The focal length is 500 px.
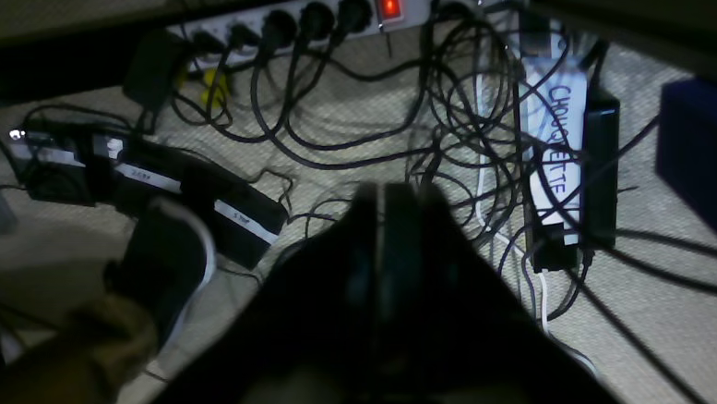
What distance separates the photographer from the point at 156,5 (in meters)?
0.676

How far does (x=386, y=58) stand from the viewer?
643 mm

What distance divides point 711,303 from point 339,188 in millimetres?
636

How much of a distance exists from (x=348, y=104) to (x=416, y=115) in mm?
91

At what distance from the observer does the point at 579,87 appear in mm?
582

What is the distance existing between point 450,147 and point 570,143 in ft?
0.500

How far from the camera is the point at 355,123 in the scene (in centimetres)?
68.3

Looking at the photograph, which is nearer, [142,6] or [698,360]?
[142,6]

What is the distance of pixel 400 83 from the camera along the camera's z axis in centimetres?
65.3

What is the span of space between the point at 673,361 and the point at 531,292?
311 mm

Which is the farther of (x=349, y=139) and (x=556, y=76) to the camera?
(x=349, y=139)

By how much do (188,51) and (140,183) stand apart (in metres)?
0.211

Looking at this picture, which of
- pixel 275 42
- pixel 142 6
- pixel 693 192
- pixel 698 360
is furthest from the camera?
pixel 698 360

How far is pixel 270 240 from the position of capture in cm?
72.8

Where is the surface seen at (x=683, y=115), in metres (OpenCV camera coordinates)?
(0.109, -0.029, 0.163)

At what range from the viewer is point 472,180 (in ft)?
2.249

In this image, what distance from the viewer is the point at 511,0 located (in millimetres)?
534

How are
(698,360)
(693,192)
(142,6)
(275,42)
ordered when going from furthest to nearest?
1. (698,360)
2. (142,6)
3. (275,42)
4. (693,192)

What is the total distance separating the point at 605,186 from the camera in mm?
624

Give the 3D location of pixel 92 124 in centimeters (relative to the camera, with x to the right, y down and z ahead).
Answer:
(-36.0, -10.3, 72.5)

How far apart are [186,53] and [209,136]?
138 millimetres

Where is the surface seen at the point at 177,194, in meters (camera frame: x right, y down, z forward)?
(-0.247, -0.008, 0.715)

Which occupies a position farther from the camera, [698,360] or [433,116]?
[698,360]
